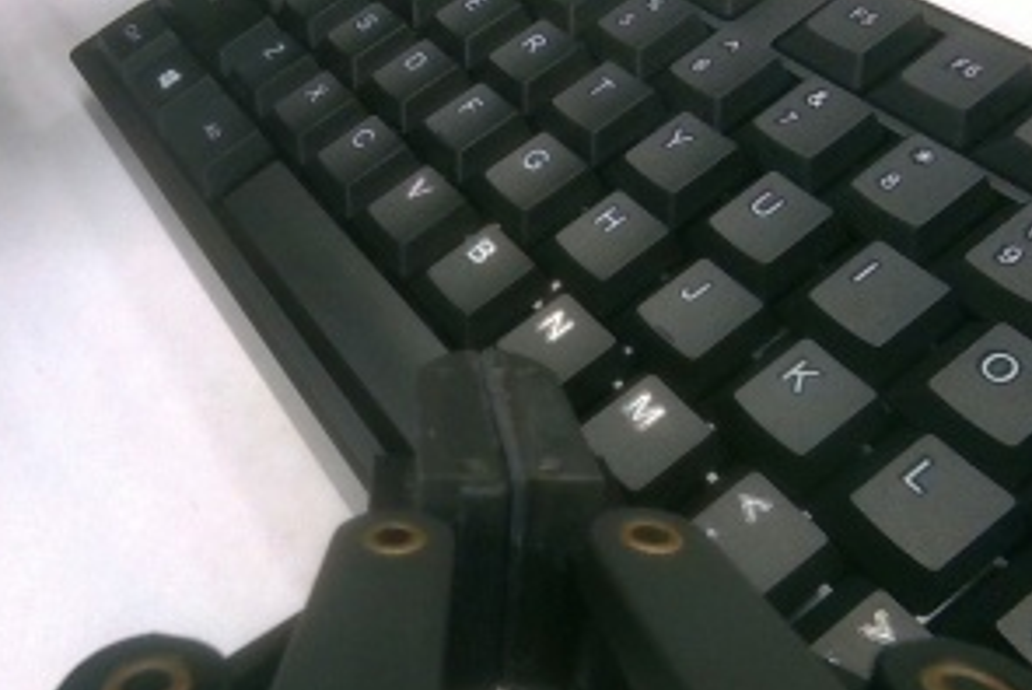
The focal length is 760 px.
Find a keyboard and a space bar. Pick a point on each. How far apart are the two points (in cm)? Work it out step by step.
Keyboard: pixel (655, 162), depth ≈ 12.5 cm
Space bar: pixel (372, 345), depth ≈ 12.4 cm
Gap in the image plane ≈ 5.5 cm
Depth gap = 12.5 − 12.4 = 0.1 cm
Total distance = √(gap in the image plane² + depth gap²) = √(5.5² + 0.1²) = 5.5 cm
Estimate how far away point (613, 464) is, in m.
0.103
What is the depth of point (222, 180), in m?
0.151
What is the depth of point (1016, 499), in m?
0.093
